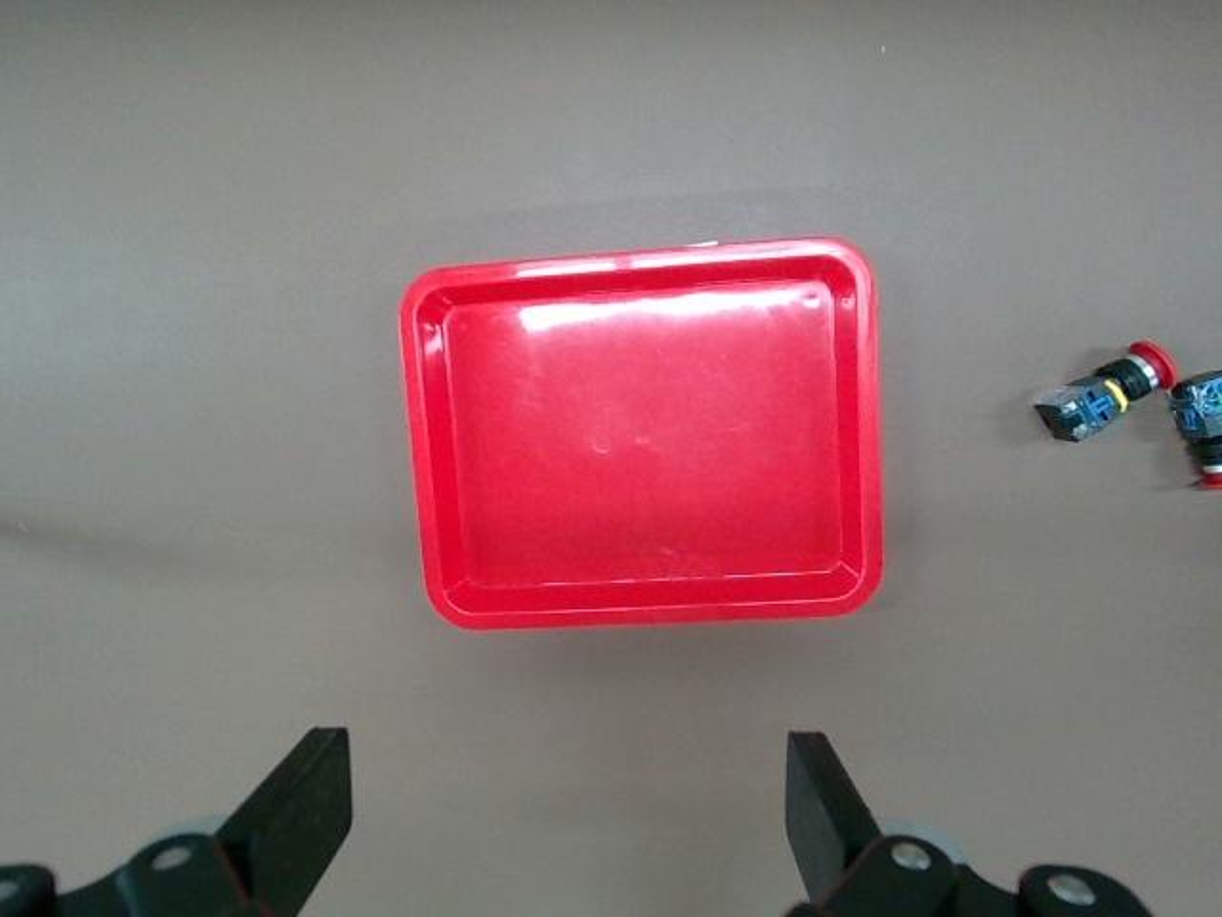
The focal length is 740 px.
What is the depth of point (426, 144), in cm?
53.2
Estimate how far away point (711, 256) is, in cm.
50.7
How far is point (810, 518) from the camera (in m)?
0.55
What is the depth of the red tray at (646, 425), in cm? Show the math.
Actual size ≈ 33.1 cm
Edge pixels: (412, 446), (879, 425)
Apparent size = √((879 - 412)² + (446 - 425)²) = 467 px
Depth = focal length × actual size / apparent size = 740 × 33.1 / 467 = 52.4 cm
